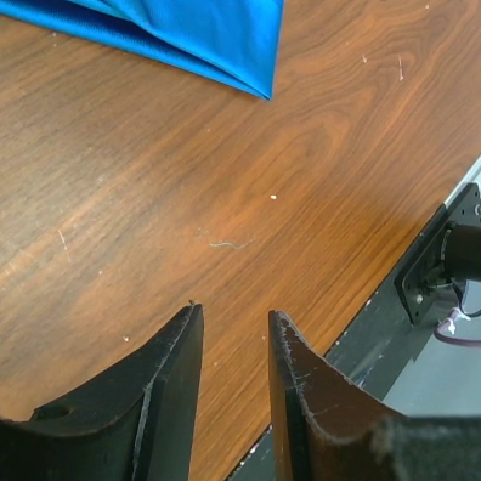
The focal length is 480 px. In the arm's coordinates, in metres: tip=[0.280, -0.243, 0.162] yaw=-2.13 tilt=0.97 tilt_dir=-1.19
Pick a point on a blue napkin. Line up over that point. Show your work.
Blue napkin: at (194, 6)
Going straight down, the gripper lands at: (62, 258)
Error right in the picture ≈ 0.073 m
Error up in the picture ≈ 0.144 m
Picture right, in the arm's axes = (cos(yaw), sin(yaw)) = (cos(-2.13), sin(-2.13)) = (-0.531, -0.848)
Picture up, in the arm's axes = (-sin(yaw), cos(yaw)) = (0.848, -0.531)
Move = error right × picture right + error up × picture up = 0.073 × (-0.531, -0.848) + 0.144 × (0.848, -0.531) = (0.083, -0.138) m
Goal = tip + move = (0.280, -0.243) + (0.083, -0.138) = (0.363, -0.381) m
Distance to move = √(0.083² + (-0.138)²) = 0.161 m
Already lined up (within 0.02 m)? 0.161 ≥ 0.02, so no
